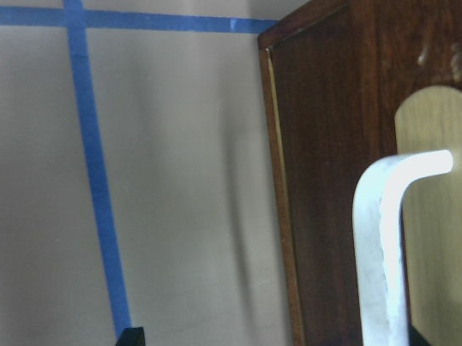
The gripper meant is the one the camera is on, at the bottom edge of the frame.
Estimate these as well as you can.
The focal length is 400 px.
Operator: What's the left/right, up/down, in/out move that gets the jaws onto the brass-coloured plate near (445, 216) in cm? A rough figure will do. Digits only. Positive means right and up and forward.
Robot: +7, +5, -1
